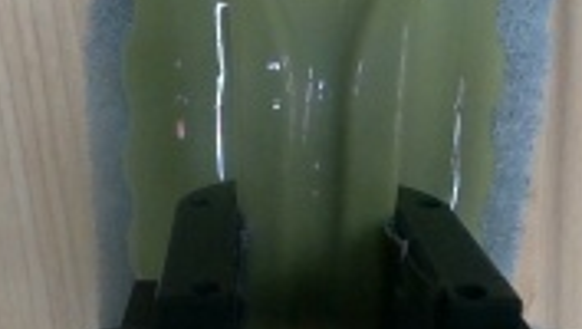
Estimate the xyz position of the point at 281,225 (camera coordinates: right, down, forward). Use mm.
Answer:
(-1, 8, 95)

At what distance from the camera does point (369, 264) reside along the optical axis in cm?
9.6

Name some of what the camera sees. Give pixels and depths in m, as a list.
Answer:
- scrubber [314,67]: 0.094 m

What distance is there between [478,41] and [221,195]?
0.156ft

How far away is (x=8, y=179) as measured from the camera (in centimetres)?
18.0

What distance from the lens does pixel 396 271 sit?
3.57 inches

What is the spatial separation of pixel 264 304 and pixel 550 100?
0.623ft

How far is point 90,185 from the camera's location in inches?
7.47

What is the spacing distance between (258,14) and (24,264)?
0.403ft

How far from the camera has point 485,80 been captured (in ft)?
0.39

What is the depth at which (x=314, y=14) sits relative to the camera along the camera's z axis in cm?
9.4

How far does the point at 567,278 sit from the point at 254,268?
212 millimetres

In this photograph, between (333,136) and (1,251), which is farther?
(1,251)

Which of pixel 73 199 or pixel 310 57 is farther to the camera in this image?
pixel 73 199

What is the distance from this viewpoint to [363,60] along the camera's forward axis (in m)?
0.09

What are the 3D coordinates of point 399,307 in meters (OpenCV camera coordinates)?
(0.013, 0.018, 0.089)

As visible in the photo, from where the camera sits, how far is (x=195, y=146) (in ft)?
0.34

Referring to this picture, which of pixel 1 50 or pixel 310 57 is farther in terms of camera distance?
pixel 1 50
